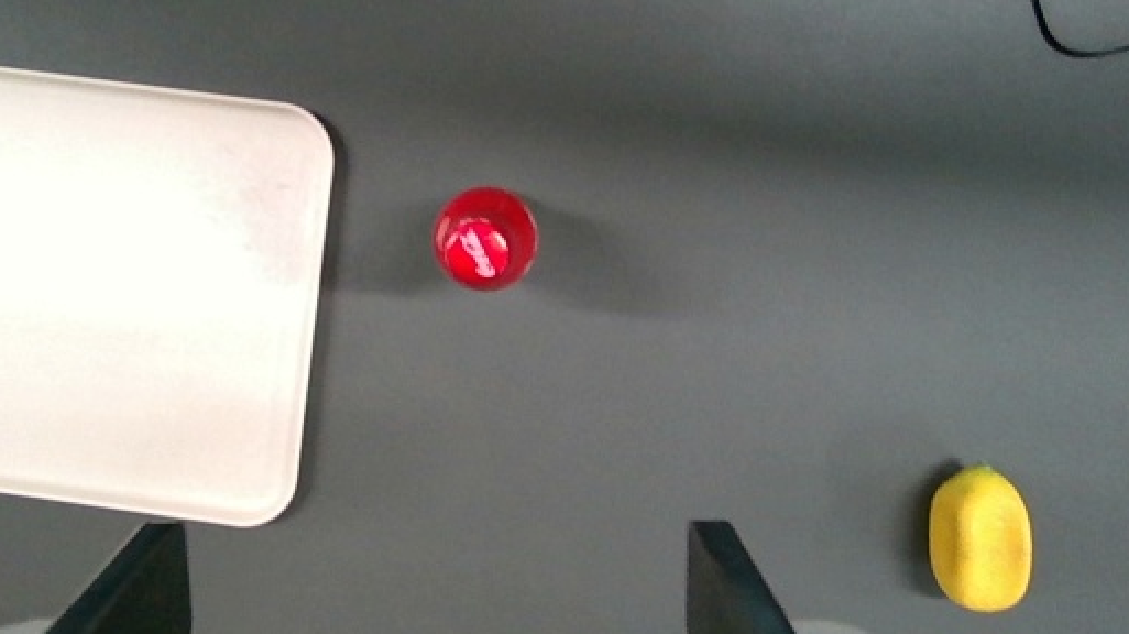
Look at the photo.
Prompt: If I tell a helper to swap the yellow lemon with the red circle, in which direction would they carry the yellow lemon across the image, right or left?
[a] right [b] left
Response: [b] left

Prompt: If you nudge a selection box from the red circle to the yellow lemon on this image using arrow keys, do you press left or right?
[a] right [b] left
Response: [a] right

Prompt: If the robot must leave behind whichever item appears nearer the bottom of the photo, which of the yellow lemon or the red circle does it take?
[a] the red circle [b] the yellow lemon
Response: [a] the red circle

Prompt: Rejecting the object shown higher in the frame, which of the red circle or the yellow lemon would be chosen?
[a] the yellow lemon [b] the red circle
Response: [a] the yellow lemon

